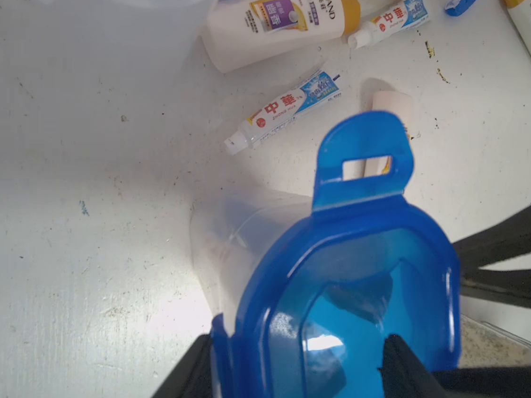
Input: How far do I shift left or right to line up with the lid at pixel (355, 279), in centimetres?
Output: 2.2 cm to the right
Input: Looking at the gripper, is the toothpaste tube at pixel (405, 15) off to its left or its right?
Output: right
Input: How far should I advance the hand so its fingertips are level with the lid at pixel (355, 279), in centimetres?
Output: ~1.2 cm
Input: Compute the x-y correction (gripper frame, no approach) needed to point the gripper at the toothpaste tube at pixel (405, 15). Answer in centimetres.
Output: 10.4 cm to the right / 7.2 cm up
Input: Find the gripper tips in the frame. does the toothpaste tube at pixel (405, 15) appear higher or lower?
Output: higher
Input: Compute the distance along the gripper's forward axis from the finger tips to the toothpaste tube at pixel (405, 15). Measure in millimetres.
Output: ~234 mm
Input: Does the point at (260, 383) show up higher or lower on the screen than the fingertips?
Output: lower
